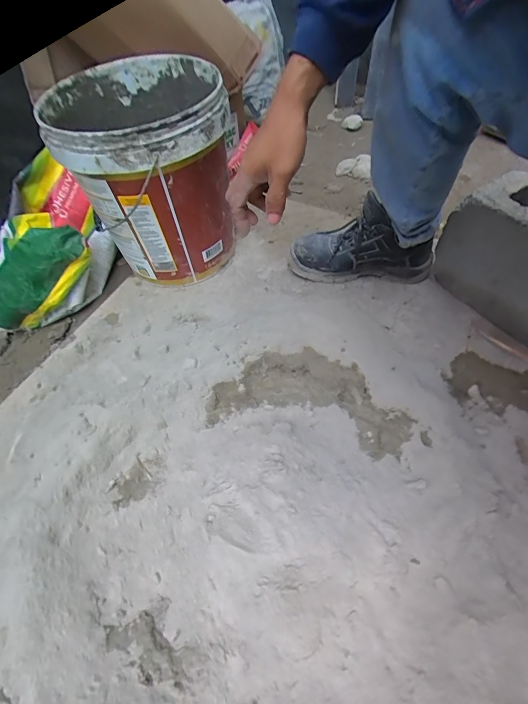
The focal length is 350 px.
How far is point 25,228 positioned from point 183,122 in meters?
0.349

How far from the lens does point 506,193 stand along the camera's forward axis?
55.7cm

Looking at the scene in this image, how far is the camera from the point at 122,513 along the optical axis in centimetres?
49.5

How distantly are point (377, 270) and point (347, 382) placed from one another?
27.9 cm

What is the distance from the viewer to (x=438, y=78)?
350 mm

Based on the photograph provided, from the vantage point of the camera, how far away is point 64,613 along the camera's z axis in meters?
0.403

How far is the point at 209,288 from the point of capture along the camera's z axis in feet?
2.471

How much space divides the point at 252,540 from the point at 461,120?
0.533 meters

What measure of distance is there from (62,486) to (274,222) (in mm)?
458

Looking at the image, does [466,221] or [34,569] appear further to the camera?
[466,221]

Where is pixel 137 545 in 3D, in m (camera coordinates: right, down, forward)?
(-0.172, 0.263, 0.479)

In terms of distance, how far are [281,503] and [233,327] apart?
0.298m

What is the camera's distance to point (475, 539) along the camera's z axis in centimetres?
43.1

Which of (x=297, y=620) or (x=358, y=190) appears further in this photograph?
(x=358, y=190)

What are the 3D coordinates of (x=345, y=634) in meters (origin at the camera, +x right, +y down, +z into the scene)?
(0.092, 0.321, 0.399)

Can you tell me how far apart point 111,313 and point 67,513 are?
1.298 feet

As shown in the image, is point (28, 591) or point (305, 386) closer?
point (28, 591)

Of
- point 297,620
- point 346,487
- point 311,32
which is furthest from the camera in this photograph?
point 346,487

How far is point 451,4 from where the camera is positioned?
309 millimetres

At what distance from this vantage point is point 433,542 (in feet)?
1.455

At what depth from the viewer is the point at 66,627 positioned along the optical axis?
39.7cm

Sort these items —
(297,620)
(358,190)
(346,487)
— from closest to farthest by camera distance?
(297,620) → (346,487) → (358,190)

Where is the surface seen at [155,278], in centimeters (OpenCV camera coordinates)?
(-22.6, -15.4, 73.5)
